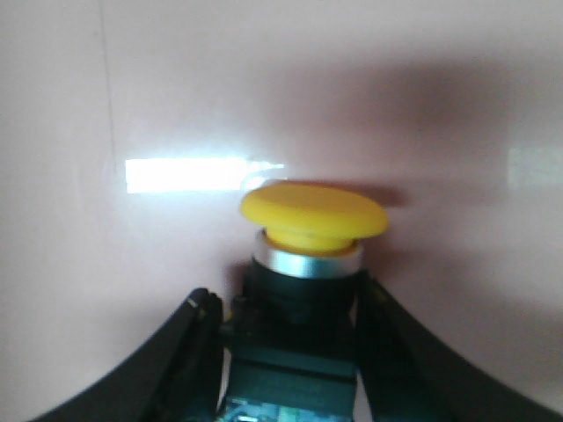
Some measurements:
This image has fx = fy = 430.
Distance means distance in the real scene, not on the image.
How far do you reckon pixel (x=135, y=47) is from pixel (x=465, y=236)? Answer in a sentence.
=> Pixel (x=135, y=47) and pixel (x=465, y=236) sit about 0.118 metres from each other.
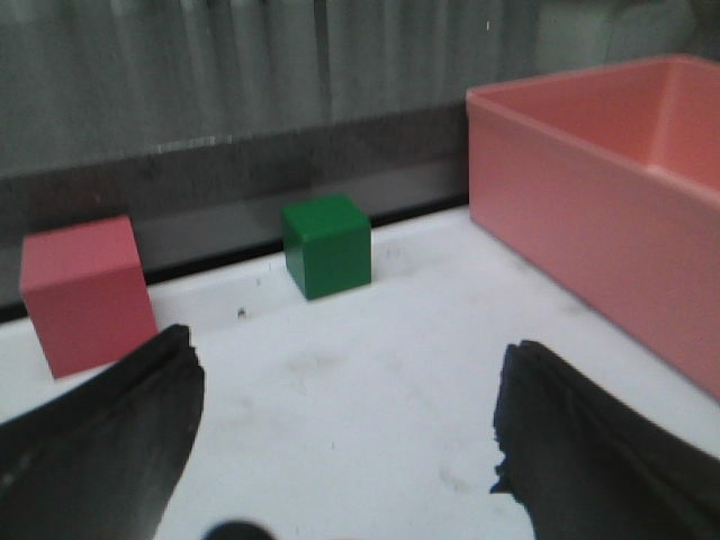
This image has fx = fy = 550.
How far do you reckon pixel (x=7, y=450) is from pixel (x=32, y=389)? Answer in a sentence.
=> Pixel (x=7, y=450) and pixel (x=32, y=389) sit about 0.287 metres from each other.
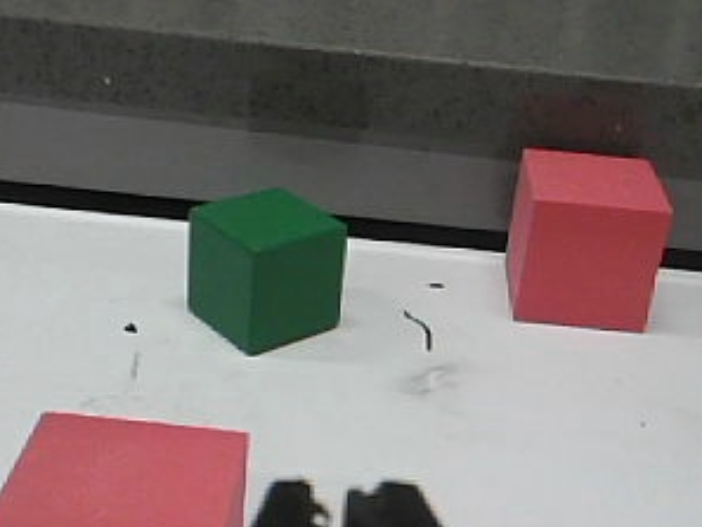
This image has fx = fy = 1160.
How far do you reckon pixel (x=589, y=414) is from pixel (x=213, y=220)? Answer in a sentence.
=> Pixel (x=589, y=414) and pixel (x=213, y=220) sit about 0.170 metres from each other.
